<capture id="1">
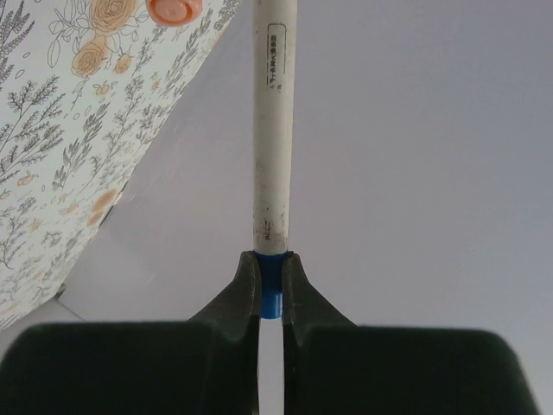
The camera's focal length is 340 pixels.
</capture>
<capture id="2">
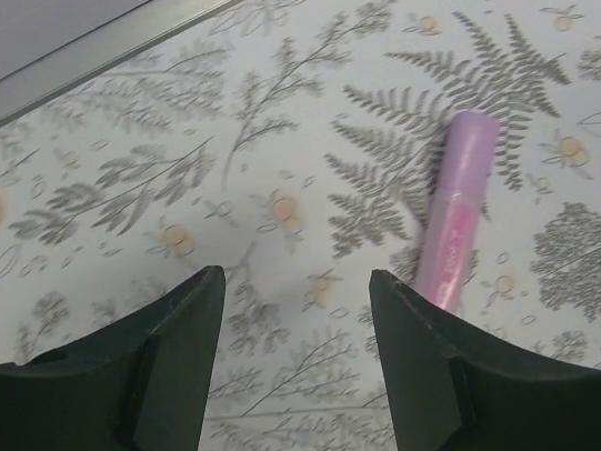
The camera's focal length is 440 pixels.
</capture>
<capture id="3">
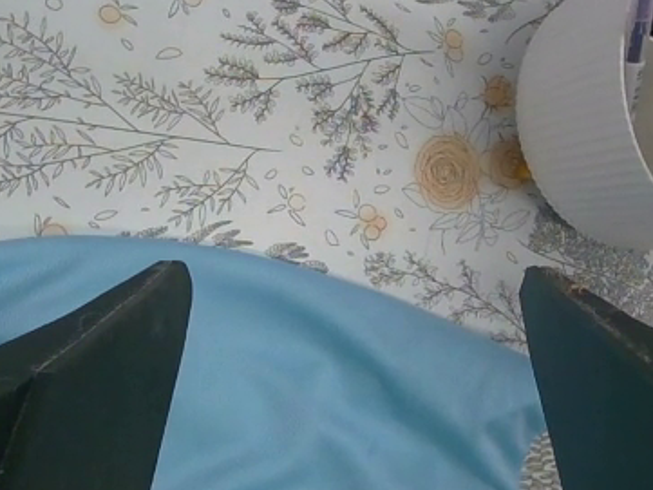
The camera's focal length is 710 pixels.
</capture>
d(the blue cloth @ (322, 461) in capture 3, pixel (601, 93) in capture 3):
20.2 cm
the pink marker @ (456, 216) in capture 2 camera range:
21.1 cm
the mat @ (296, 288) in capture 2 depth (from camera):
22.5 cm
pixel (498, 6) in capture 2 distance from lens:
23.0 cm
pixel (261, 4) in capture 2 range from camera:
22.8 cm
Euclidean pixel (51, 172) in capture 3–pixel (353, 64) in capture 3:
14.9 cm
